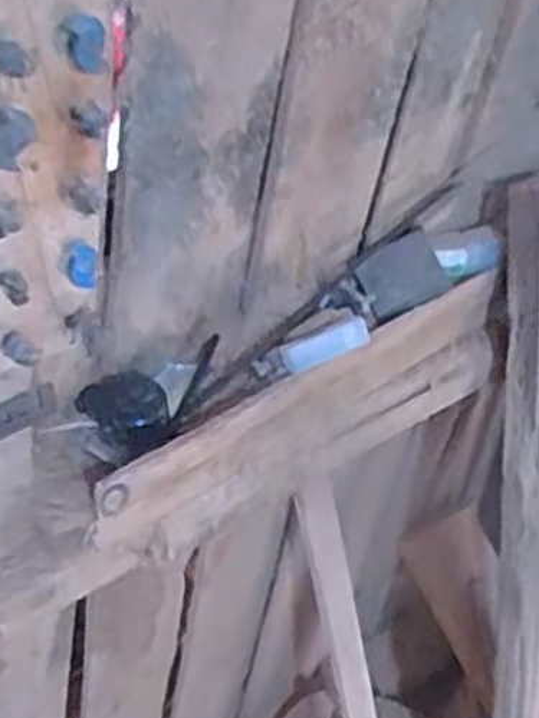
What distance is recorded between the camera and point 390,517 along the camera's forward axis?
1.519 m

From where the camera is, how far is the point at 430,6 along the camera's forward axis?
0.830m

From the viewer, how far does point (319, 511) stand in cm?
121.5

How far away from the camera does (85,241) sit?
569mm

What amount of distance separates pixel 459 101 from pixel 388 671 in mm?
1144

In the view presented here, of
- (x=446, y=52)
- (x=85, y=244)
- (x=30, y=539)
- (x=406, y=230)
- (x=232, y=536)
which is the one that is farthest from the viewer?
(x=232, y=536)

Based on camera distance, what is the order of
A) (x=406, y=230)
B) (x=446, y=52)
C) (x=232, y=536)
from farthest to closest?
(x=232, y=536), (x=406, y=230), (x=446, y=52)

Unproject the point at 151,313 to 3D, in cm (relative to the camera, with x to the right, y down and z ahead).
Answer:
(-10.0, -3.6, 82.3)

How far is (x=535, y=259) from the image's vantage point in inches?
37.20

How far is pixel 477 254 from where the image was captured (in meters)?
0.972

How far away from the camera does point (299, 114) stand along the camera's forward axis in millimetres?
813

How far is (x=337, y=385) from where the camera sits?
0.919m

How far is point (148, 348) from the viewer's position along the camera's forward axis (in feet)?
2.801

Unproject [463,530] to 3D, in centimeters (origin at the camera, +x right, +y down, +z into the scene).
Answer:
(30.2, 26.8, 147.0)

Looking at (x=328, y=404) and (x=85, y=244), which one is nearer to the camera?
(x=85, y=244)

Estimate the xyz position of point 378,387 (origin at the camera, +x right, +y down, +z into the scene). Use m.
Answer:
(0.109, 0.030, 0.970)

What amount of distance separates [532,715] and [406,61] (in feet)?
2.544

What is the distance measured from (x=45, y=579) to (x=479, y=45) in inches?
23.64

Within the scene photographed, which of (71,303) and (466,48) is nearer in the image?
(71,303)

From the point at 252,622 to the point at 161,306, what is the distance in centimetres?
68.3

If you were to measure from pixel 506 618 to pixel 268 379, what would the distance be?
471 millimetres

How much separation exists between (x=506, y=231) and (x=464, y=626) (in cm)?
78.8

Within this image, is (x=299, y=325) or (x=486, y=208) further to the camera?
(x=486, y=208)
